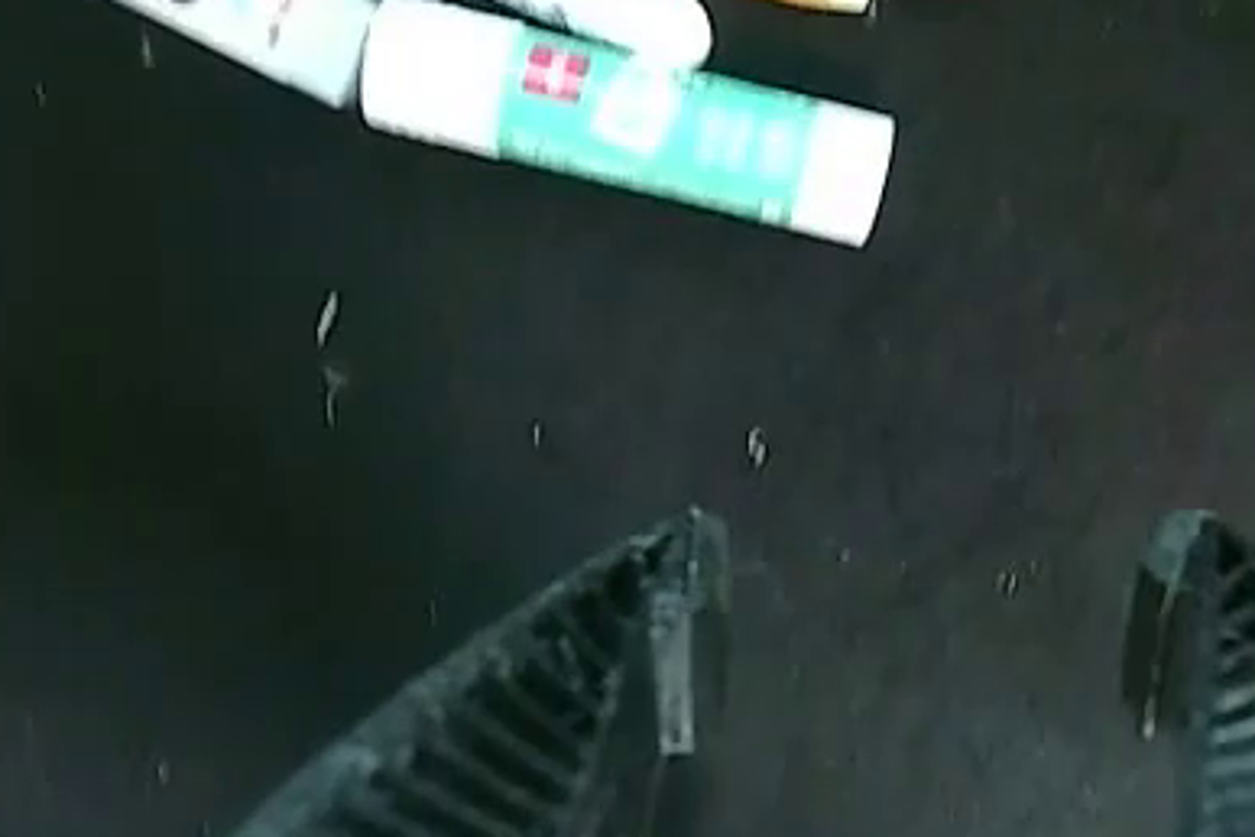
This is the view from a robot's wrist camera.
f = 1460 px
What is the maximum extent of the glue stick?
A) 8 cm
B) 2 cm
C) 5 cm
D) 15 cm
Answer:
A
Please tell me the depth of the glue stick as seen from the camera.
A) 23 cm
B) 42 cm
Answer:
A
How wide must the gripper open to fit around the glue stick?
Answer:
2 cm
